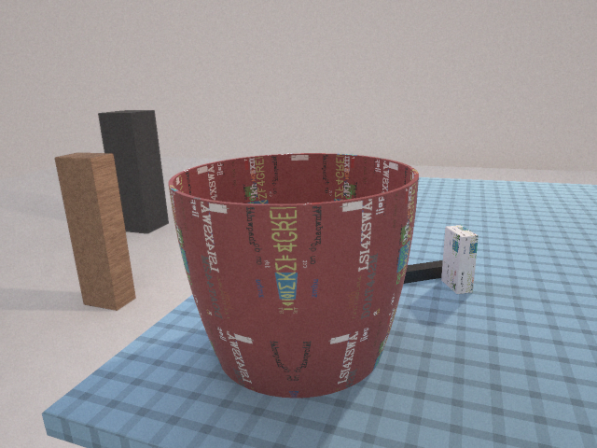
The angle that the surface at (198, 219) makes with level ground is 88 deg.
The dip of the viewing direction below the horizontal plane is 18 deg.
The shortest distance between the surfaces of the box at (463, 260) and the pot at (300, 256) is 13.1 cm.
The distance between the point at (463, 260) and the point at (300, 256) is 34.2 cm.
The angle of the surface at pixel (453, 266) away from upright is 0 deg.
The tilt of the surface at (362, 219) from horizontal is 89 deg.
